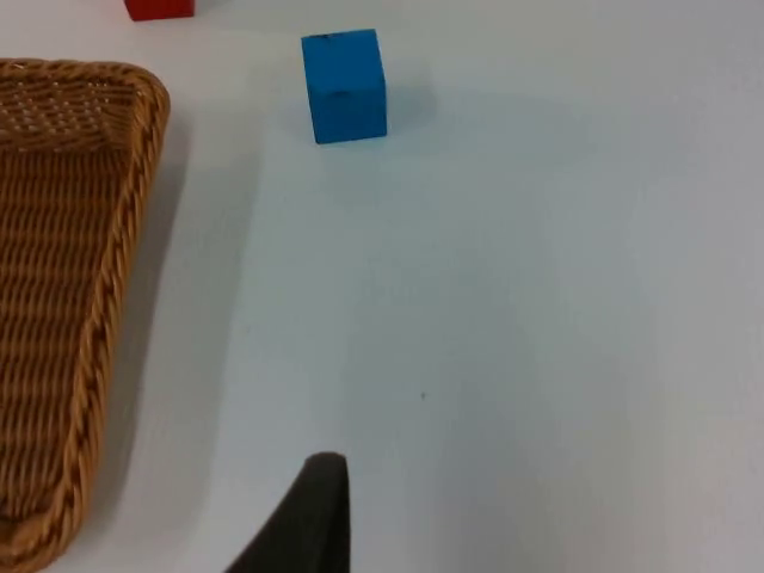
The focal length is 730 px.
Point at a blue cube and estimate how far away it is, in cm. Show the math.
Location: (343, 62)
Opposite edges: (339, 32), (352, 139)
Apparent size = √((352 - 339)² + (139 - 32)²) = 108 px
True size ≈ 6.7 cm
Distance = focal length · true size / apparent size = 730 · 6.7 / 108 = 45.3 cm
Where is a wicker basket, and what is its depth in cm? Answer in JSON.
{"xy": [80, 124], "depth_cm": 46.6}
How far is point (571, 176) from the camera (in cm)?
47.7
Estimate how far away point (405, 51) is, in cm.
52.8
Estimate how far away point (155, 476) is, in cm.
39.8
